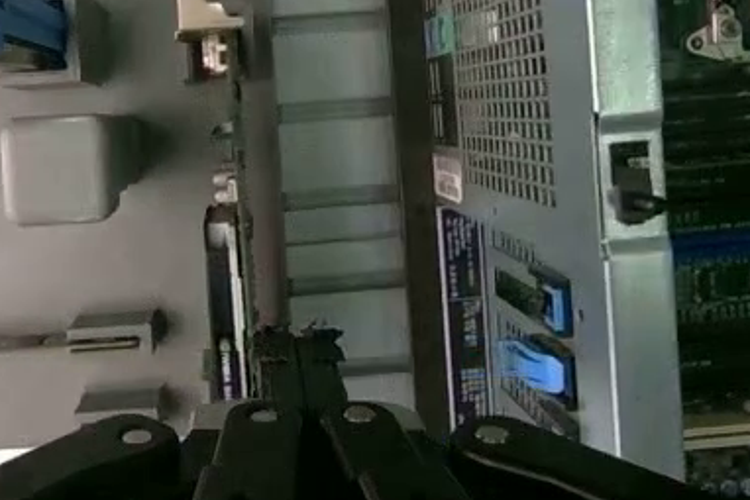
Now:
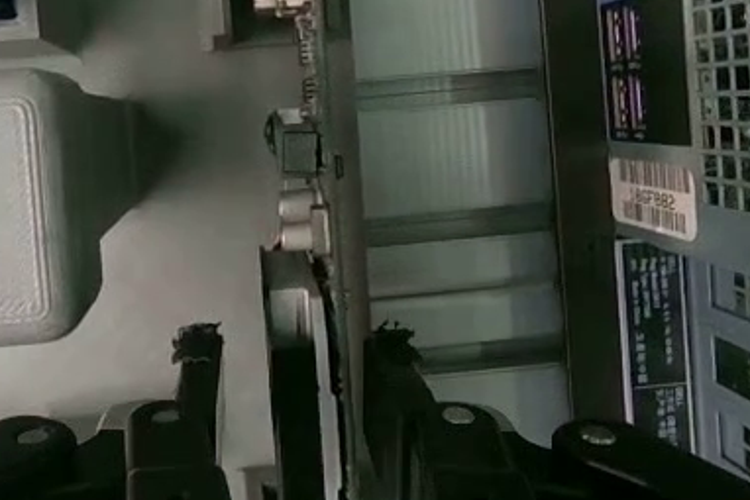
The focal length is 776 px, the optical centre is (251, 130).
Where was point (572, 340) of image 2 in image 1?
[410, 270]
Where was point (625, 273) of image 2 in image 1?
[443, 227]
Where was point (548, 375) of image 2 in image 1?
[398, 294]
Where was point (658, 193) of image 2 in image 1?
[450, 176]
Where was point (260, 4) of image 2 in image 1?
[206, 65]
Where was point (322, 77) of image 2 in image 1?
[235, 108]
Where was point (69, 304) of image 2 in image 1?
[107, 206]
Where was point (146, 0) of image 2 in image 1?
[144, 52]
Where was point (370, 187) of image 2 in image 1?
[286, 171]
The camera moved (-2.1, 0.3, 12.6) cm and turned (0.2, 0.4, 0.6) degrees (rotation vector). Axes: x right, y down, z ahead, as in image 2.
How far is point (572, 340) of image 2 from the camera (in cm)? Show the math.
Match in image 1: (410, 270)
Lens distortion: small
With the camera's turn undone = (410, 270) rotated by (-0.2, -0.4, -0.6) degrees = (406, 271)
Shift in x = 406 - 572 = -166 px
Pixels from centre = 406 - 251 = 155 px
Depth = (focal length * move right - pixels from centre * move ahead) / shift = (776 * (-2.1) - 155 * 12.6) / (-166) = (-1629.6 - 1953) / (-166) = -3582.6 / (-166) = 21.6 cm
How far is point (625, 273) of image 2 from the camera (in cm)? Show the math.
Match in image 1: (443, 227)
Lens distortion: small
With the camera's turn undone = (443, 227) rotated by (-0.2, -0.4, -0.6) degrees = (438, 228)
Shift in x = 438 - 625 = -187 px
Pixels from centre = 438 - 251 = 187 px
Depth = (focal length * move right - pixels from centre * move ahead) / shift = (776 * (-2.1) - 187 * 12.6) / (-187) = (-1629.6 - 2356.2) / (-187) = -3985.8 / (-187) = 21.3 cm
